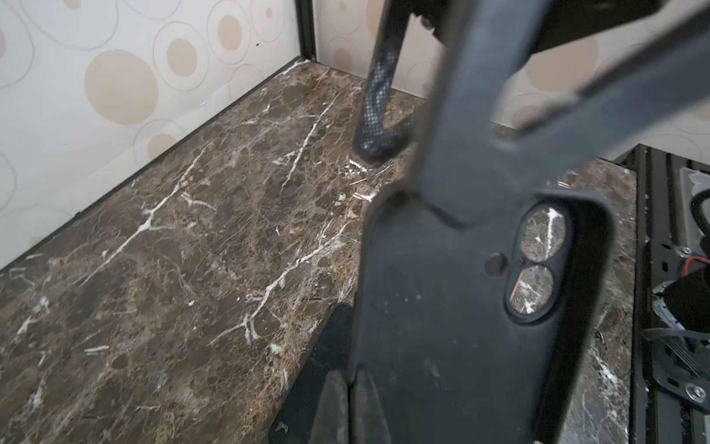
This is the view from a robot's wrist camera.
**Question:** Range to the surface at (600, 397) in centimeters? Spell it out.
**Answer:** Thirty-one centimetres

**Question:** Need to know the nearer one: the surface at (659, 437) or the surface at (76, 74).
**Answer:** The surface at (659, 437)

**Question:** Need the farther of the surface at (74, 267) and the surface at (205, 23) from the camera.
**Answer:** The surface at (205, 23)

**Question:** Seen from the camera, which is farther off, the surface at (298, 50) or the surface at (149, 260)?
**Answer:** The surface at (298, 50)

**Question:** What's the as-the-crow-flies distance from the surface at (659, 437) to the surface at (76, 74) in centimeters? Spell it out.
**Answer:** Seventy-nine centimetres

